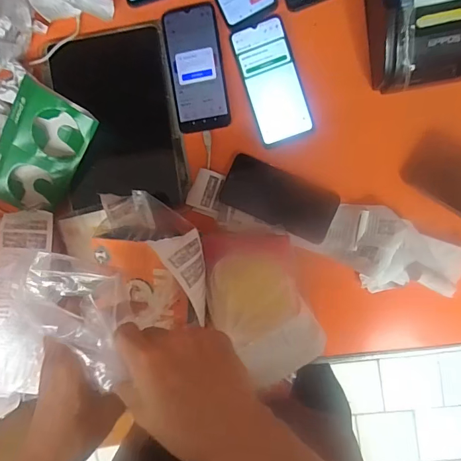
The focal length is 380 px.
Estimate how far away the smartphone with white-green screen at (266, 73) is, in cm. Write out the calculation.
Opposite edges: (253, 27), (289, 139)
Actual span ~ 16.0 cm
Span in the image = sqrt((289 - 253)**2 + (139 - 27)**2) = 118 px
Depth = focal length * actual span / span in the image = 380 * 16.0 / 118 = 51.5 cm
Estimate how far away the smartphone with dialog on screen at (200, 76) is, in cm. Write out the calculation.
Opposite edges: (185, 8), (205, 131)
Actual span ~ 17.3 cm
Span in the image = sqrt((205 - 185)**2 + (131 - 8)**2) = 125 px
Depth = focal length * actual span / span in the image = 380 * 17.3 / 125 = 52.6 cm
